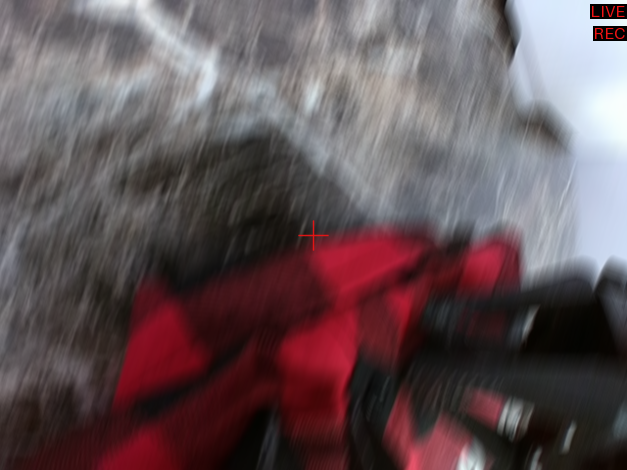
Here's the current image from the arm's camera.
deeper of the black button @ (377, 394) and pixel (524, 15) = pixel (524, 15)
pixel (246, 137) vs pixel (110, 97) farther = pixel (246, 137)
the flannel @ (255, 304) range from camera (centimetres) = 8.6
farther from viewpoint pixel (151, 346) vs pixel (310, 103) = pixel (310, 103)
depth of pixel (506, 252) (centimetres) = 15.9
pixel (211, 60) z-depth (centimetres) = 9.3
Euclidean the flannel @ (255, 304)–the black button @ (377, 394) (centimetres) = 5.1
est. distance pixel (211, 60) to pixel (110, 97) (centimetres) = 3.4
